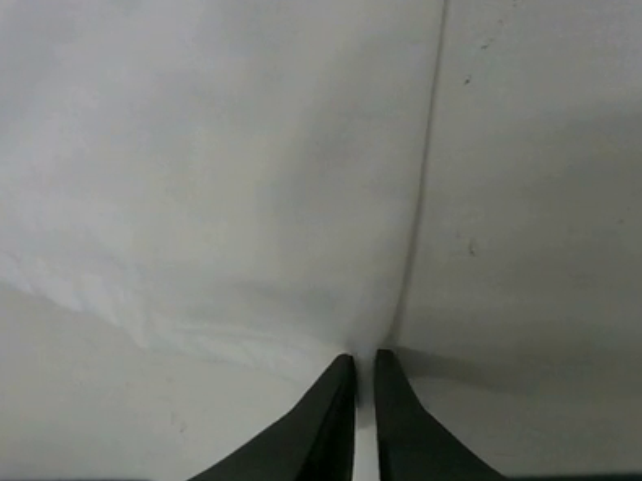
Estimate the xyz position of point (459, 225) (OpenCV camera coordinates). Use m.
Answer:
(0.028, -0.003, 0.128)

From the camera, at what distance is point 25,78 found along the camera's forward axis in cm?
21.2

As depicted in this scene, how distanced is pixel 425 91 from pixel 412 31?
0.01 metres

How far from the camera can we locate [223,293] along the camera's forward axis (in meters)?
0.18

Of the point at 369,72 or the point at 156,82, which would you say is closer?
the point at 369,72

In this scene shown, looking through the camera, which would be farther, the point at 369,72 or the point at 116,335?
the point at 116,335

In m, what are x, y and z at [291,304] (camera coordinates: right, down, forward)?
(-0.007, 0.017, 0.164)

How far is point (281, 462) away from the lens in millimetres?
85

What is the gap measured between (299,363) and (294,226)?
3.8cm

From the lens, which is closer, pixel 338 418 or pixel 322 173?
pixel 338 418

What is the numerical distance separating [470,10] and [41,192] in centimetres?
16.5

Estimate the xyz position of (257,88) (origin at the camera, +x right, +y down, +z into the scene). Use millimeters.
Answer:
(-14, -35, 153)

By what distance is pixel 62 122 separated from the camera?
20.6cm

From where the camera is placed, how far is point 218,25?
0.509ft

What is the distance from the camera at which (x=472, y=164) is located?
0.404 feet

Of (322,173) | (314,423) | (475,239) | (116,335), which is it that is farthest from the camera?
(116,335)

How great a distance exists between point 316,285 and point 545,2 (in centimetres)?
8.2

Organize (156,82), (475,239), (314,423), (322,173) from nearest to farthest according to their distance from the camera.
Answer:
(314,423) < (475,239) < (322,173) < (156,82)

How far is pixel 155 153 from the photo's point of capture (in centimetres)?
18.2

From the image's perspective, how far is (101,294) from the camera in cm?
22.0

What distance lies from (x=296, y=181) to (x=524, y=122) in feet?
0.19

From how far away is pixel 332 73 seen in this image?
13.8 centimetres

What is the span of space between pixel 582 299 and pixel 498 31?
0.05m
